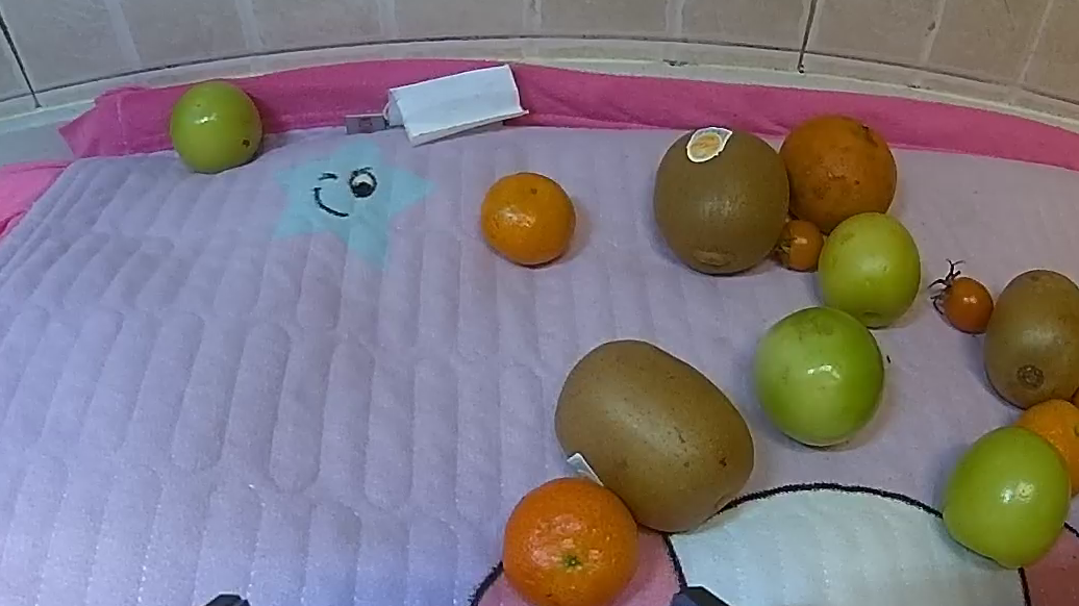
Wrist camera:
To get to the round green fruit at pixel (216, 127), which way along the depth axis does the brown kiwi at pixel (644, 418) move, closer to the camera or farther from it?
farther
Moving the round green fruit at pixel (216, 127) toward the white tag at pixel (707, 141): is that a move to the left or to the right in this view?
right
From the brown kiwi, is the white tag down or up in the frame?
up
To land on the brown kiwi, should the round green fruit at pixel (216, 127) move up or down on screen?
down
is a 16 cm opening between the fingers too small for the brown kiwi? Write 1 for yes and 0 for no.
0
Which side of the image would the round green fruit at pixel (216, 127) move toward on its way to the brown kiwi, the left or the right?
right
